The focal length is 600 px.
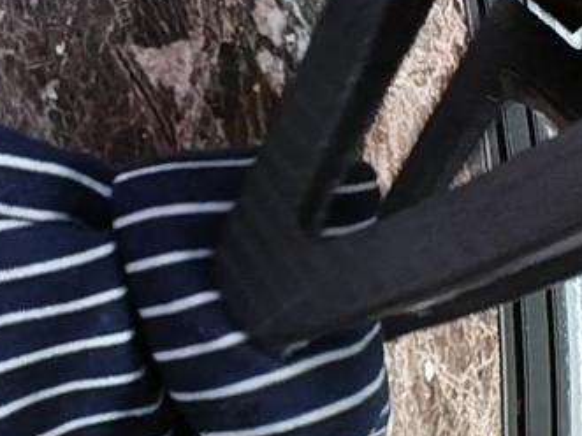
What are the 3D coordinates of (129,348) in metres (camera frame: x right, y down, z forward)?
(-0.025, 0.021, 0.092)

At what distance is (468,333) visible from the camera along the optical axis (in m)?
0.18

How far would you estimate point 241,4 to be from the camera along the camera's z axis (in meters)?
0.14

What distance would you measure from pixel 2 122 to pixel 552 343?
21.0 cm

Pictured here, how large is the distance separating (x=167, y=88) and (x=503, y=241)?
0.08 meters

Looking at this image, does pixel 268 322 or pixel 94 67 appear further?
pixel 94 67

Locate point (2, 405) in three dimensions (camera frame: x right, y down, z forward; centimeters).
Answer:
(-4.1, 2.8, 7.7)

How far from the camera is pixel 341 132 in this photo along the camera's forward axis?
0.242 feet

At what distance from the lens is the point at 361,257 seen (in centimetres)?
7.1

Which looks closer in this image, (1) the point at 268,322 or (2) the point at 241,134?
(1) the point at 268,322

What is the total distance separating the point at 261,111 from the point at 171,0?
32mm

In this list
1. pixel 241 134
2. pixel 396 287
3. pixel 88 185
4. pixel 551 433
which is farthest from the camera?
pixel 551 433

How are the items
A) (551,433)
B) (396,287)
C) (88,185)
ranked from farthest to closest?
(551,433), (88,185), (396,287)

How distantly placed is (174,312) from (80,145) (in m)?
0.04

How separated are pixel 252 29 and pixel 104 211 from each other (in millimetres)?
64

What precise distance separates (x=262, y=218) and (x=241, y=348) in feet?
0.06

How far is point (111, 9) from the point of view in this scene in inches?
4.35

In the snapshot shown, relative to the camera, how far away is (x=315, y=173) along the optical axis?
7.5cm

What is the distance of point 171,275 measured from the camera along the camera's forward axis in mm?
82

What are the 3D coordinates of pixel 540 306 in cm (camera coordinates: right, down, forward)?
(9.5, 3.6, 21.7)

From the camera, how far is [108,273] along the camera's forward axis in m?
0.09

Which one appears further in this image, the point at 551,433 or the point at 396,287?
the point at 551,433

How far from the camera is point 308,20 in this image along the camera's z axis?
15.0 centimetres
